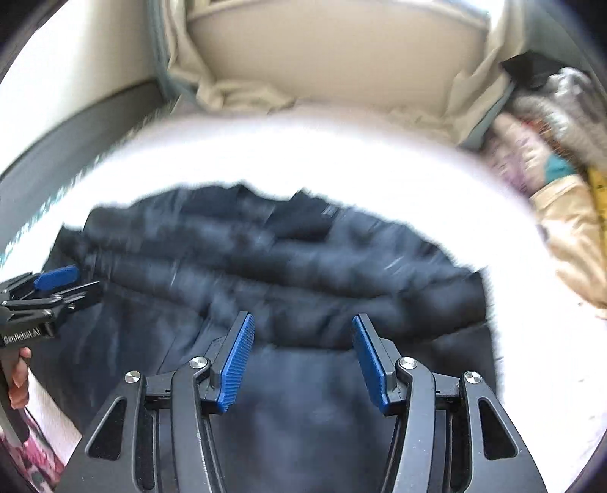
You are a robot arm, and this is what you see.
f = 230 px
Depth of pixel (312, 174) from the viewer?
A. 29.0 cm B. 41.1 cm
B
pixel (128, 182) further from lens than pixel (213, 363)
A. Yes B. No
A
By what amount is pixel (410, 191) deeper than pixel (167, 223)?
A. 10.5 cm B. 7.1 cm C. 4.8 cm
A
